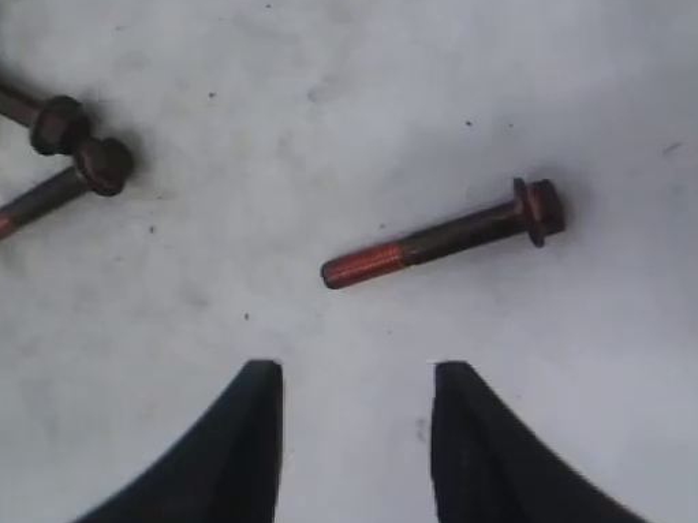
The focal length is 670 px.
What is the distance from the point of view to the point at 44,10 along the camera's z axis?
0.729 feet

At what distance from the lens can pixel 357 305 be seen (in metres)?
0.219

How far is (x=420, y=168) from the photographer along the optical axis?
205mm

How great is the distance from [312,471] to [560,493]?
0.168 metres

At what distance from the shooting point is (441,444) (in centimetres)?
11.0

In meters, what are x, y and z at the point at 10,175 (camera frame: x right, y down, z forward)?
(-0.119, -0.030, 0.237)

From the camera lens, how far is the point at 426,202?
207 millimetres

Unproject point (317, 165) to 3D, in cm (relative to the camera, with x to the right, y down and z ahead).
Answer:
(-1.0, -3.1, 21.2)

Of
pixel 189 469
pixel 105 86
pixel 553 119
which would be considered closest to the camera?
pixel 189 469

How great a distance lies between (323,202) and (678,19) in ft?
0.376

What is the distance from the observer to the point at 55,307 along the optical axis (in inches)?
9.63

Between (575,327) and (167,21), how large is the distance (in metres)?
0.160

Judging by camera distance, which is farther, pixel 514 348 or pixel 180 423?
pixel 180 423

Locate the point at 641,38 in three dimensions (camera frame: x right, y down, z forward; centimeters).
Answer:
(8.1, -6.2, 18.3)

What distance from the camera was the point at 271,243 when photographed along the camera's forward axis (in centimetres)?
22.1

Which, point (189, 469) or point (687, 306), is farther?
point (687, 306)

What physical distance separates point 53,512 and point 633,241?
0.230m

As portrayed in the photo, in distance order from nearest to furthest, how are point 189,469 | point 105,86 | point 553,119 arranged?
1. point 189,469
2. point 553,119
3. point 105,86

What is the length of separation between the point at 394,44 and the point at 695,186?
0.096 m

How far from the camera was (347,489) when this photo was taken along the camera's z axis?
0.234 meters

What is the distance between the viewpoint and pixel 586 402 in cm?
20.8

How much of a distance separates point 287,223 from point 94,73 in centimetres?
8.2
